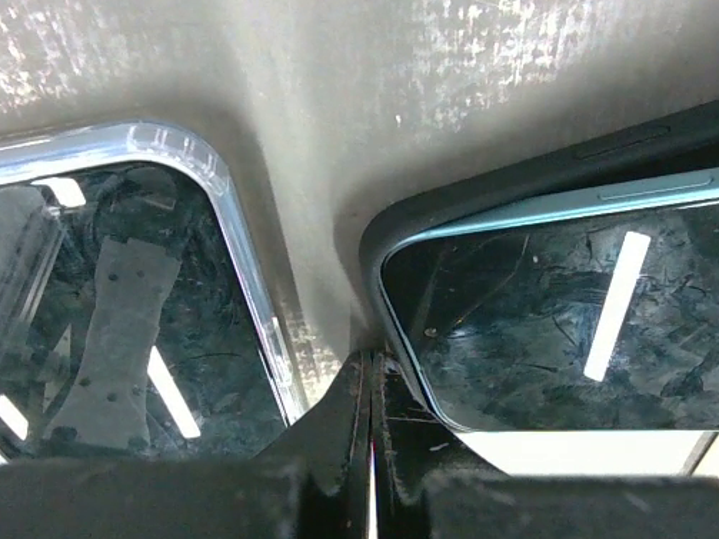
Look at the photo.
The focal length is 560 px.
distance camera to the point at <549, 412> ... 5.5 in
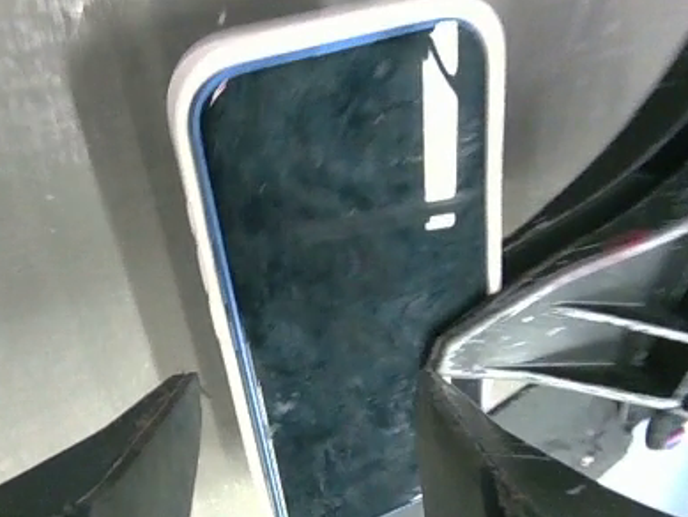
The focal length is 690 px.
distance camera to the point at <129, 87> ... 6.2 in
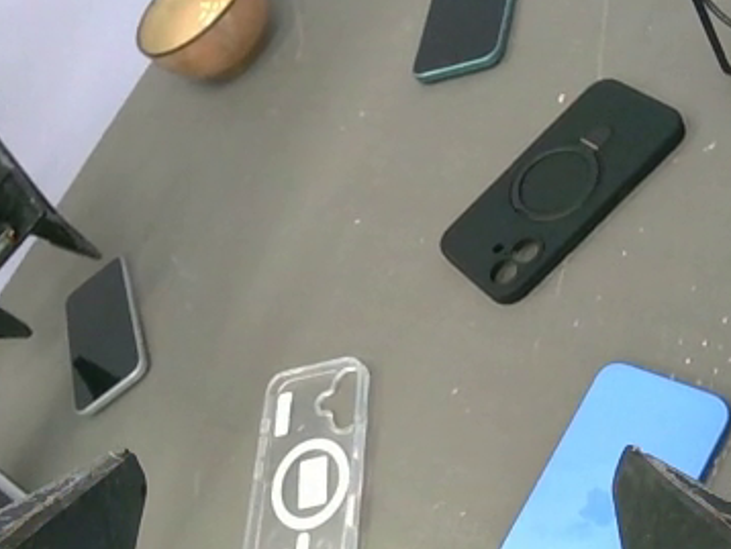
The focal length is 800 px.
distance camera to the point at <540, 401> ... 16.5 in
